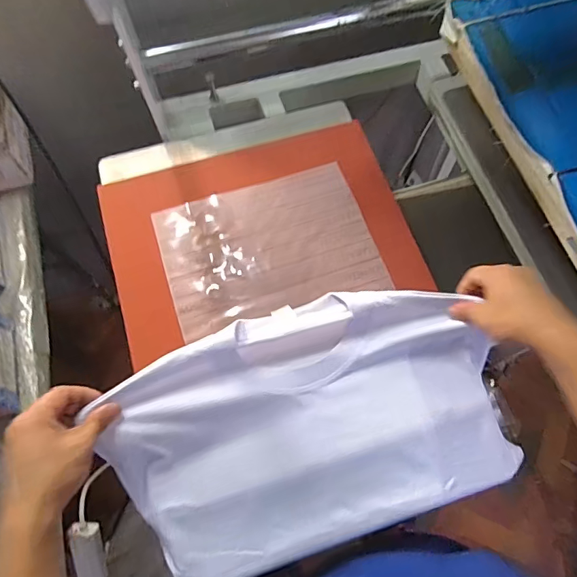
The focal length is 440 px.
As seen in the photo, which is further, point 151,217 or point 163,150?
point 163,150

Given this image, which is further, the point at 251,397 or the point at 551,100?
the point at 551,100

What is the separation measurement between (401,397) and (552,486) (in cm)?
109.5

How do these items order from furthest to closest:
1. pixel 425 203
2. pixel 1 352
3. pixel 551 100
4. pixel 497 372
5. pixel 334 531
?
pixel 497 372 → pixel 425 203 → pixel 1 352 → pixel 551 100 → pixel 334 531

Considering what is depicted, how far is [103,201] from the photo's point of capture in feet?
2.12

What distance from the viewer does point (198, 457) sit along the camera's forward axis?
48.5 cm

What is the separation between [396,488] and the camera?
19.45 inches

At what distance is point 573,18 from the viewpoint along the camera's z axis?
0.55 m

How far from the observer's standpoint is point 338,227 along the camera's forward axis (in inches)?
24.20

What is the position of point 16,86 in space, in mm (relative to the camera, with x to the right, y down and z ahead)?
(-462, -344, 782)

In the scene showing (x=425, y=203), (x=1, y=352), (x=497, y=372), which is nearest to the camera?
(x=1, y=352)

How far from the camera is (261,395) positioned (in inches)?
19.89

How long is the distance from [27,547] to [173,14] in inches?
30.71

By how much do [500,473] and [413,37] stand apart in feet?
2.38

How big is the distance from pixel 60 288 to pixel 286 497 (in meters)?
0.96

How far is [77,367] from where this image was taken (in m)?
1.17

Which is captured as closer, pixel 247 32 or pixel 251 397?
pixel 251 397

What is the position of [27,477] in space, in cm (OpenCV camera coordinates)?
(-22.1, 16.1, 37.8)

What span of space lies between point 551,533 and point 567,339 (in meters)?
1.21

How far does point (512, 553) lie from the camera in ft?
4.03

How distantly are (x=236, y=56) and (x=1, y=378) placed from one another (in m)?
0.68

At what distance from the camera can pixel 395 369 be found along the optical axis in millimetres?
529

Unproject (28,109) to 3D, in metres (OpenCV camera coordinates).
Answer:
(-0.461, -0.317, 0.815)
